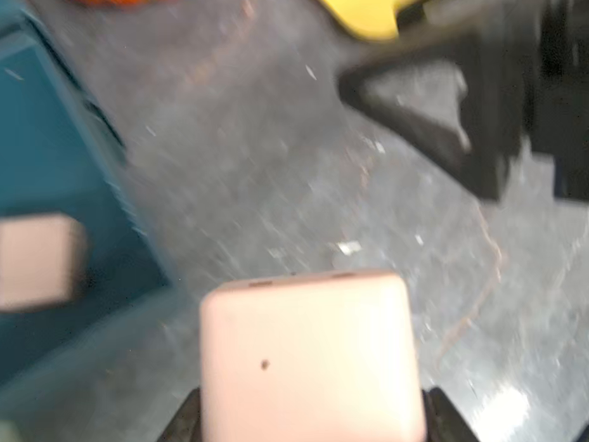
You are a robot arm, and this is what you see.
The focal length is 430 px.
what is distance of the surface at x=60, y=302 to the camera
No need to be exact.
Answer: about 23 centimeters
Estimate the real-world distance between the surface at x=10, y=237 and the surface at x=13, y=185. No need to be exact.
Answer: about 5 centimeters
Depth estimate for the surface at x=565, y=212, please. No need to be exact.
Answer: about 34 centimeters
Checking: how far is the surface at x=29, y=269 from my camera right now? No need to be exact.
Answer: about 22 centimeters
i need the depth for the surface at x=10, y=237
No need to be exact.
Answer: about 22 centimeters
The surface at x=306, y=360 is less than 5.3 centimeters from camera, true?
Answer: no
